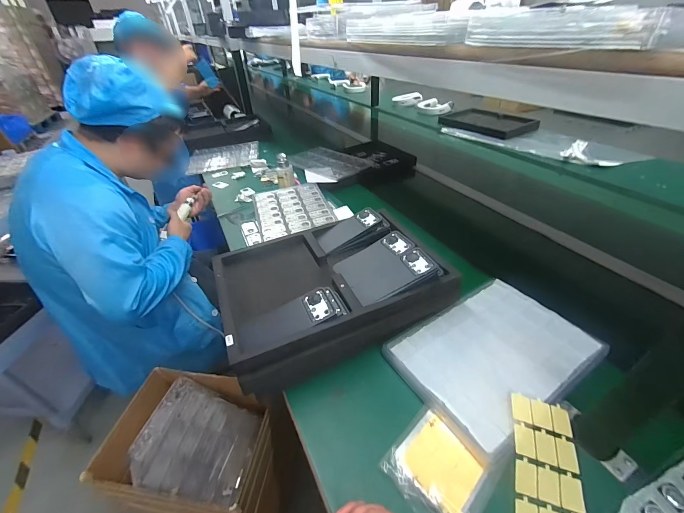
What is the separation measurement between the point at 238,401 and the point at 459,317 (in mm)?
717

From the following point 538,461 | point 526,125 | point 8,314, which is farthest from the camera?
point 526,125

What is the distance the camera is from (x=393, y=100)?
214.1 centimetres

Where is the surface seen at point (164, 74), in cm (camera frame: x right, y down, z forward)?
(-95.4, -97.8, 160.7)

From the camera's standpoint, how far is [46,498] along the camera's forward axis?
1077 mm

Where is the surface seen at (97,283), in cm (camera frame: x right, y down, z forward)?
(-54.8, 6.1, 66.8)

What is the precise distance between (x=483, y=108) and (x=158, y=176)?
184.0 centimetres

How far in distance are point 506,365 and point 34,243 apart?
970mm

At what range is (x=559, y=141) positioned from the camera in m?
1.306

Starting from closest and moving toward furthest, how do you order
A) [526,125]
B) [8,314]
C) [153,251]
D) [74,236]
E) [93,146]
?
[74,236] < [93,146] < [153,251] < [8,314] < [526,125]

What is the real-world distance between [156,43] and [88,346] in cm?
148.6

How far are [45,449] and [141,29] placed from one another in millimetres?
1862

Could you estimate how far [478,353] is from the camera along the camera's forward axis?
50.9 centimetres

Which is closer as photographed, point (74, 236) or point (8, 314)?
point (74, 236)

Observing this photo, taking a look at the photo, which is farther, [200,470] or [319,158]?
[319,158]

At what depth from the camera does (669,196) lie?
99.0cm

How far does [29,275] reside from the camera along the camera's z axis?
0.743m

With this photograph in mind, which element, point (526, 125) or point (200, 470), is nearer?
point (200, 470)

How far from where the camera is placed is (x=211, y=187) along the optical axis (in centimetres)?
119.0

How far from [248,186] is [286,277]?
68.6 cm

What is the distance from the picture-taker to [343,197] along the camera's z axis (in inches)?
41.25

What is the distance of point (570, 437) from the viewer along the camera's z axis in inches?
16.14

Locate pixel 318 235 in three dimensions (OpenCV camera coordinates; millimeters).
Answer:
(-54, -48, 692)
